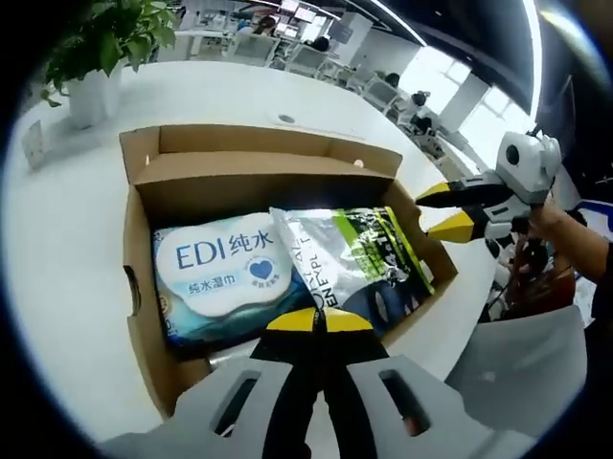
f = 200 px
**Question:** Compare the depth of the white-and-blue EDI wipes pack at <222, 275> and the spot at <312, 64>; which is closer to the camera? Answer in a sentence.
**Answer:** Between the spot at <312, 64> and the white-and-blue EDI wipes pack at <222, 275>, the nearer to the camera turns out to be the white-and-blue EDI wipes pack at <222, 275>.

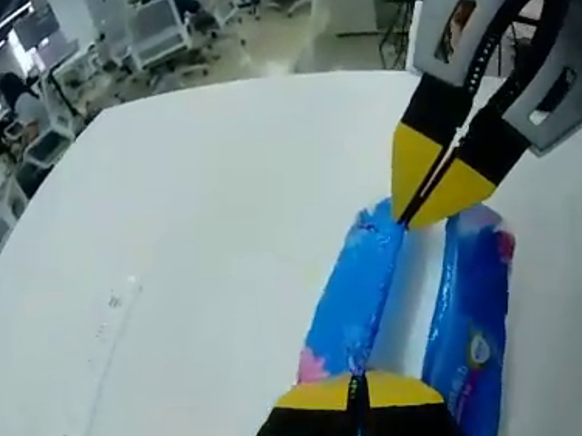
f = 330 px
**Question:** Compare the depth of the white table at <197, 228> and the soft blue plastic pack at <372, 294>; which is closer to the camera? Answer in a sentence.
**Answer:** Between the soft blue plastic pack at <372, 294> and the white table at <197, 228>, the nearer to the camera turns out to be the soft blue plastic pack.

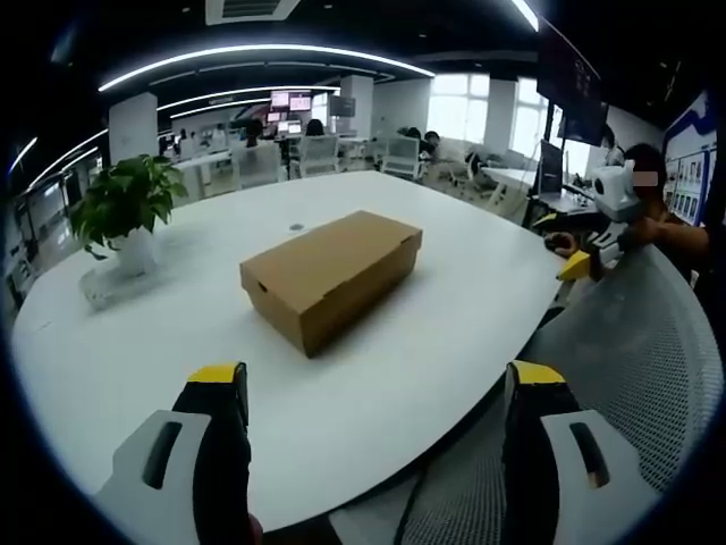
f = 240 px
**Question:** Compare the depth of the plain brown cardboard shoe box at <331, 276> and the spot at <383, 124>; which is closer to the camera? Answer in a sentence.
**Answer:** Between the spot at <383, 124> and the plain brown cardboard shoe box at <331, 276>, the nearer to the camera turns out to be the plain brown cardboard shoe box at <331, 276>.

